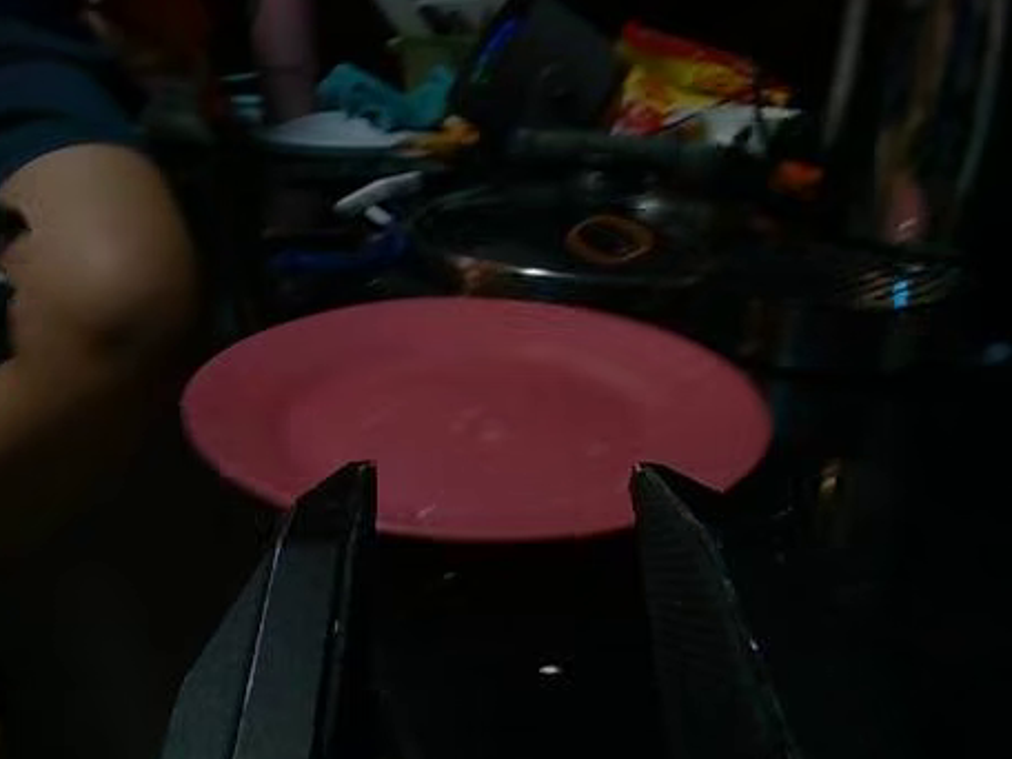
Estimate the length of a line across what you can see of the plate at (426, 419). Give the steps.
Physical size ≈ 20.3 cm
Edges: (185, 419), (771, 419)
Size in pixels = 771 − 185 = 586 px
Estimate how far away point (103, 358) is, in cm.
55.3
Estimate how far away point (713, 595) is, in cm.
8.2
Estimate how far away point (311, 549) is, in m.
0.087
